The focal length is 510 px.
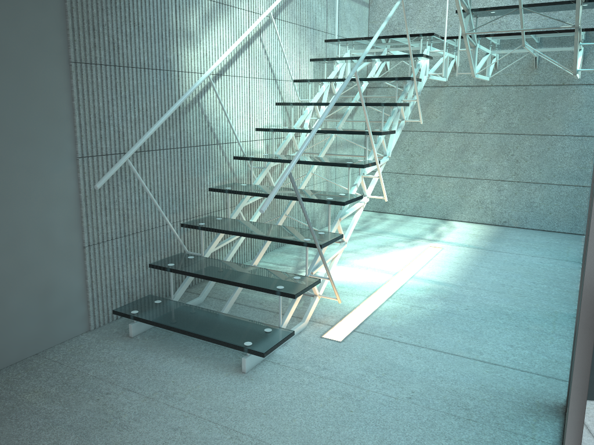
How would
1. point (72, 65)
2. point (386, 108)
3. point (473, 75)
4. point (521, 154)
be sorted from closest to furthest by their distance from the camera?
1. point (72, 65)
2. point (473, 75)
3. point (521, 154)
4. point (386, 108)

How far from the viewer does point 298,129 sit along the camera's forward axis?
10.0ft

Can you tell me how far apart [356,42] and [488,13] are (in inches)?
37.8

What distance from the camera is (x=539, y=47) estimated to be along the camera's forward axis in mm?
4167

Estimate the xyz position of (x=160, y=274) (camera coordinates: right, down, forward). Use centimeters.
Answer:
(-73, 38, 275)

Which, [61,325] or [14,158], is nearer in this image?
[14,158]

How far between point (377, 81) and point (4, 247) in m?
2.33

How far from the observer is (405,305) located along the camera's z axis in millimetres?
2728

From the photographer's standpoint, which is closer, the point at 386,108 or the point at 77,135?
the point at 77,135

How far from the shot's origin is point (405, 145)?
4854 mm

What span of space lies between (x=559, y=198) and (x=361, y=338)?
2788 millimetres

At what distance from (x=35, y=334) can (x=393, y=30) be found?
390 cm

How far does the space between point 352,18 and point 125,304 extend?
3210mm

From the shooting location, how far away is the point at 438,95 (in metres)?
4.63

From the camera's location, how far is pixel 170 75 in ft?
8.79

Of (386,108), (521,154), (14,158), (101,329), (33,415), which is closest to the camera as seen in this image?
(33,415)

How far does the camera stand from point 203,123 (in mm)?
2934

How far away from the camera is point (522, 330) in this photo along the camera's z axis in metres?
2.42

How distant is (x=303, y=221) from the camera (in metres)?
4.10

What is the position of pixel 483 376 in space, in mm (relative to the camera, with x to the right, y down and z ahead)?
(728, 673, 2007)

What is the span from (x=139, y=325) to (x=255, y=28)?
198cm

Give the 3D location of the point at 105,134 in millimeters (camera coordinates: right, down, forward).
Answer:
(-880, -324, 2359)

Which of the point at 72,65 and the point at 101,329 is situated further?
the point at 101,329
